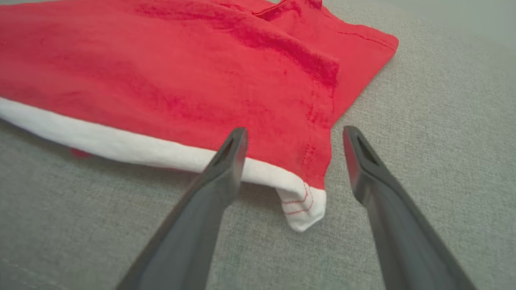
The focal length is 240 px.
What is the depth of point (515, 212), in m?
0.167
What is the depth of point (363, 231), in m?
0.145
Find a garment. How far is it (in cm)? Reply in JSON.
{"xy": [169, 62], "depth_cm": 17.3}
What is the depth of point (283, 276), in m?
0.130
